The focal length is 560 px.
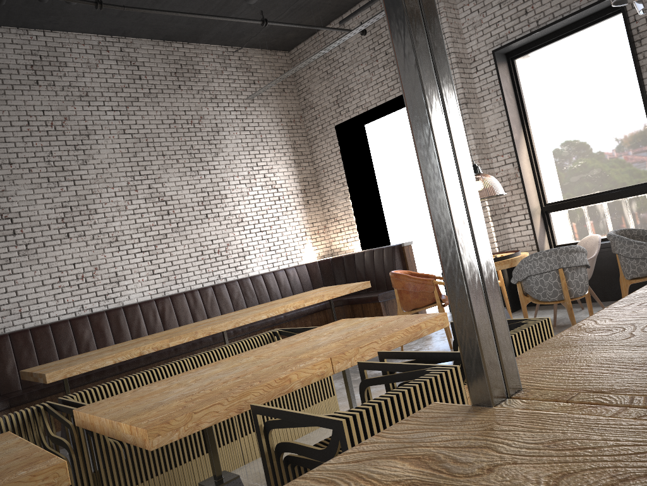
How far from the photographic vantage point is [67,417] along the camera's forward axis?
12.1ft

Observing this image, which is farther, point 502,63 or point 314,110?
point 314,110

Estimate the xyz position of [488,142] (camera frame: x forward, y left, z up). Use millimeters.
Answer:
(7526, -2211, 1191)

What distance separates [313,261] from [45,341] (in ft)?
15.1

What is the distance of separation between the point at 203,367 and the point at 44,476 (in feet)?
4.89

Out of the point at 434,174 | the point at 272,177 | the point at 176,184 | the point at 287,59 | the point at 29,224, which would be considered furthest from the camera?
the point at 287,59

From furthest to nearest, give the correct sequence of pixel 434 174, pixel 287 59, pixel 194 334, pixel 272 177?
pixel 287 59 > pixel 272 177 > pixel 194 334 > pixel 434 174

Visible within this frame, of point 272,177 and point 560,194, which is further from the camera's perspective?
point 272,177

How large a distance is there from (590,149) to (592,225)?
94 centimetres

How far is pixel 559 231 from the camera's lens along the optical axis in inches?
286

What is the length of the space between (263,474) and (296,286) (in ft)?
17.7

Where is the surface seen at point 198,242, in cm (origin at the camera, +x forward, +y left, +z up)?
(853, 190, -16)

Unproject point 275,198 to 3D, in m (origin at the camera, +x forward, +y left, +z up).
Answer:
(9.59, 0.83, 0.57)

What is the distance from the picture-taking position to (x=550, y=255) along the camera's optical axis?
4.74 m

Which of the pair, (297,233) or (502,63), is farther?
(297,233)

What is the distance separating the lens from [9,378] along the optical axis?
20.3ft

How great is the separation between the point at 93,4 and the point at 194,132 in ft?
10.9

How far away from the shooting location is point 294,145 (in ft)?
33.0

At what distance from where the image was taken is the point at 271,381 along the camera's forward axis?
2.64 meters

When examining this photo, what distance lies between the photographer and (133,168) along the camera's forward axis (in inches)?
317

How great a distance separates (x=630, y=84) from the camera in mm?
6404

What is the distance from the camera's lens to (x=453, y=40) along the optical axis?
7.40 meters

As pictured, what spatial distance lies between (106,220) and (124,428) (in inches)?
227
